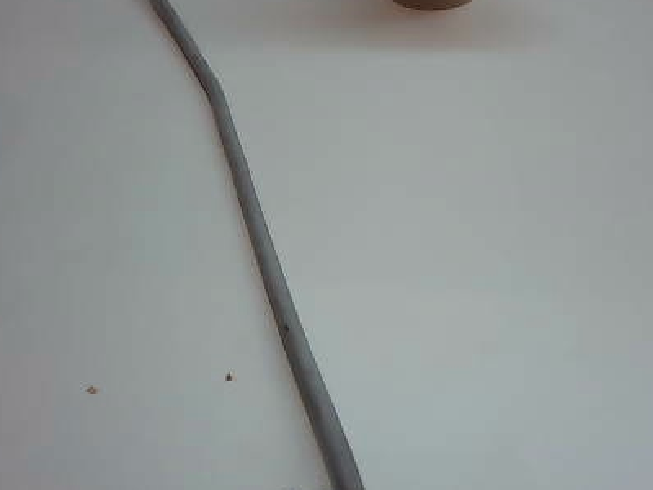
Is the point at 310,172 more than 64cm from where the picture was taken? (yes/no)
No.
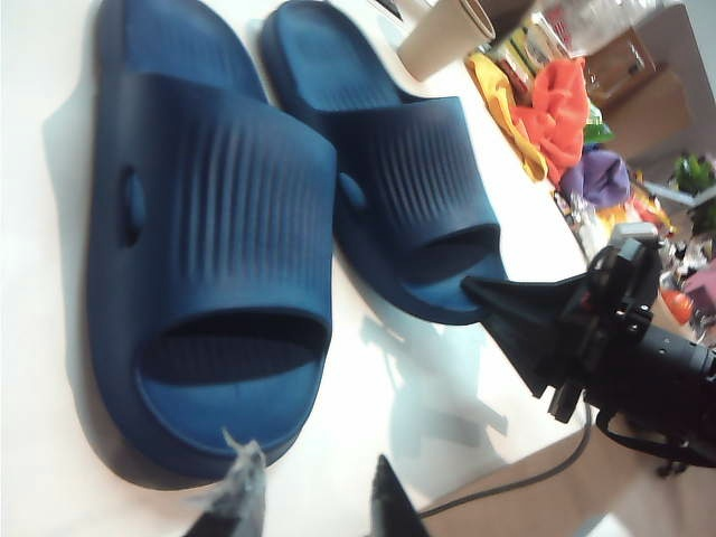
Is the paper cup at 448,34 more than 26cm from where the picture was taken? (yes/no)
Yes.
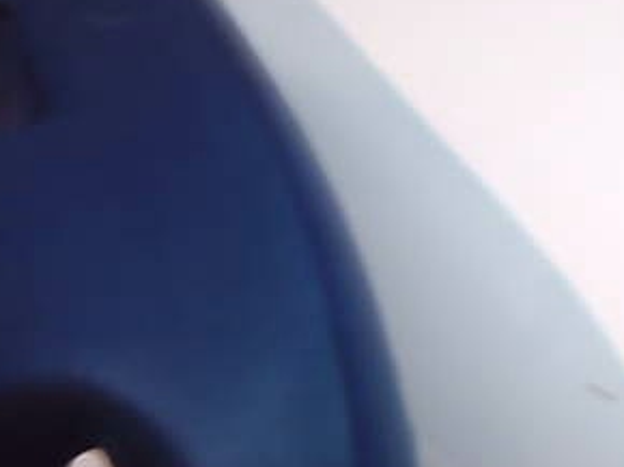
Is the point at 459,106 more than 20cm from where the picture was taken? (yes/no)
Yes.
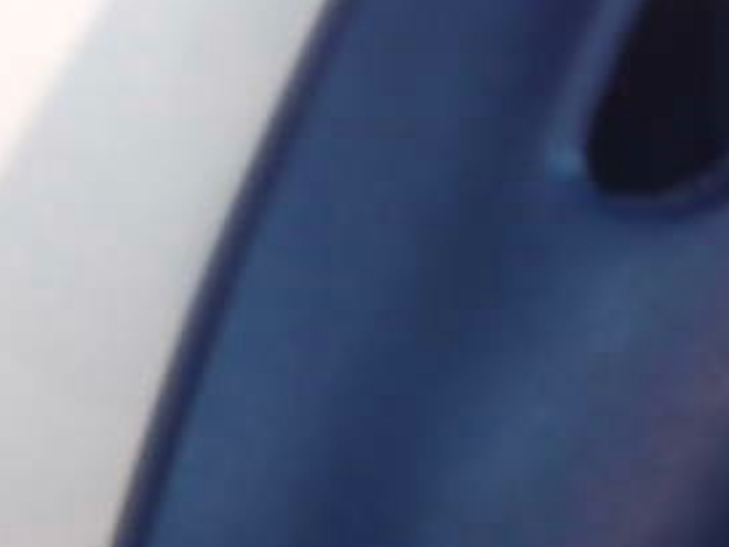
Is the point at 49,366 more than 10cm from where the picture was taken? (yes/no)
Yes.
